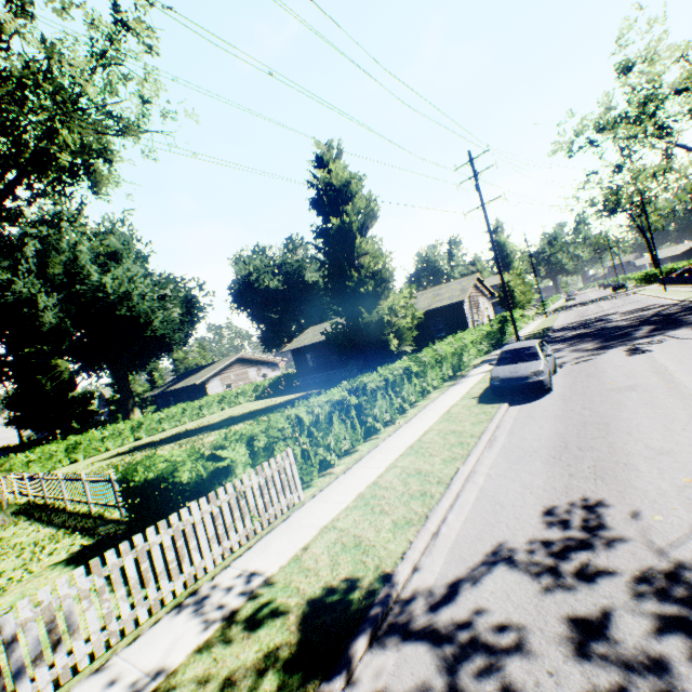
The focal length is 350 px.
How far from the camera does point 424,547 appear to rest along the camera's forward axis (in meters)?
5.34

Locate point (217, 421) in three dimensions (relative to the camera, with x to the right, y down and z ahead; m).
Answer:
(-10.58, 6.21, 28.58)

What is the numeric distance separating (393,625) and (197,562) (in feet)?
12.3

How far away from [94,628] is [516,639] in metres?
5.45

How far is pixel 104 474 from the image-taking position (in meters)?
11.0

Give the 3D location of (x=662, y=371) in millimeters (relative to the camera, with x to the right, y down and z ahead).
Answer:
(10019, 805, 10961)

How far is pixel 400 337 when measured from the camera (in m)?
27.1

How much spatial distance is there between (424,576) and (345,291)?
79.2 feet

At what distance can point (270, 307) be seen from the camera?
181 ft

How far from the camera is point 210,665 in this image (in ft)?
13.4

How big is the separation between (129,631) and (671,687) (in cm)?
643

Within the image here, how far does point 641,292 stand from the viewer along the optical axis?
4694cm

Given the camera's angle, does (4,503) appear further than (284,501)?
Yes

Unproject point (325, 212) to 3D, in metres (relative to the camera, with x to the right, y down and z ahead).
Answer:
(-1.68, -11.22, 29.06)

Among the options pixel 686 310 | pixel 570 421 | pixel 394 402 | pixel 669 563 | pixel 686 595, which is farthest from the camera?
pixel 686 310

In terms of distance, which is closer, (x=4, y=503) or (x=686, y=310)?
(x=4, y=503)

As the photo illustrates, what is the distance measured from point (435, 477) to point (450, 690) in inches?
172

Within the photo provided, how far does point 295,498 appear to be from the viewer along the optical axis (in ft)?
26.6

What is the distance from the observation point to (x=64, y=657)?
450cm

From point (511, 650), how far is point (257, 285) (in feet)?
176

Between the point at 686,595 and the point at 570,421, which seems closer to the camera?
the point at 686,595

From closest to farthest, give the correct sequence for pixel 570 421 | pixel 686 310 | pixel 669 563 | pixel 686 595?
pixel 686 595 → pixel 669 563 → pixel 570 421 → pixel 686 310

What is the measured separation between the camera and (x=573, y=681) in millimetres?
3025
